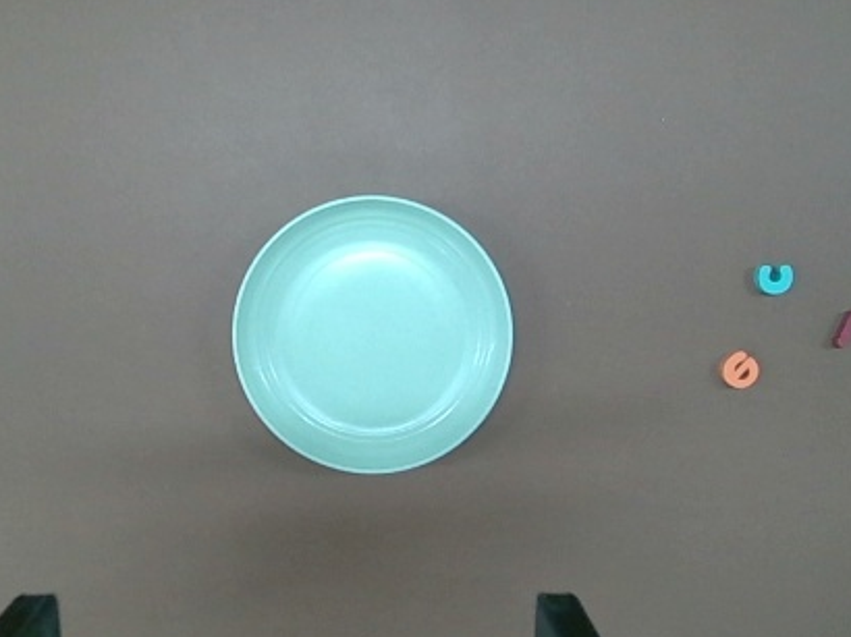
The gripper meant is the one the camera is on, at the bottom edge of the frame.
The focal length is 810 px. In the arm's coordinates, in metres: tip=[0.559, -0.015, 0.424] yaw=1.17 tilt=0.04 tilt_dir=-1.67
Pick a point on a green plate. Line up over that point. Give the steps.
Green plate: pixel (372, 333)
Spot straight below the gripper: (360, 335)
Offset right in the image: about 0.009 m
Offset up in the image: about 0.002 m
Image right, in the arm's axes = (cos(yaw), sin(yaw)) = (cos(1.17), sin(1.17)) = (0.390, 0.921)
Image up, in the arm's axes = (-sin(yaw), cos(yaw)) = (-0.921, 0.390)
Move = offset right * image right + offset up * image up = 0.009 * (0.390, 0.921) + 0.002 * (-0.921, 0.390) = (0.002, 0.009) m
New position = tip + move = (0.559, -0.015) + (0.002, 0.009) = (0.561, -0.006) m
Distance to move = sqrt(0.002^2 + 0.009^2) = 0.009 m
Lined up to begin with (within 0.02 m)? 0.009 < 0.02, so yes
